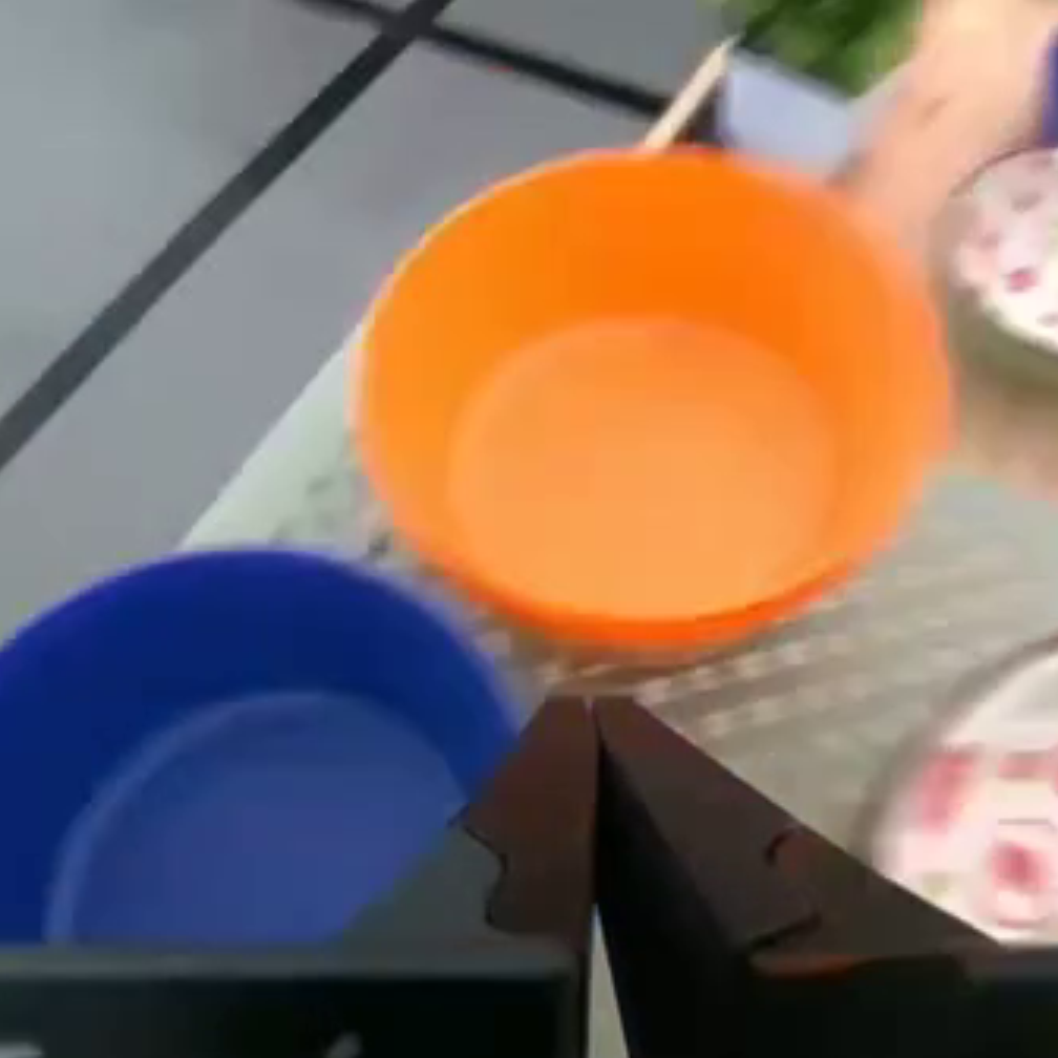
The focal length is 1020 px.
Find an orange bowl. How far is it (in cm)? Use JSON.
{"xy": [653, 407], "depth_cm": 26.0}
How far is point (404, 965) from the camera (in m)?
0.034
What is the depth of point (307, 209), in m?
1.786
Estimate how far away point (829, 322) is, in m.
0.237
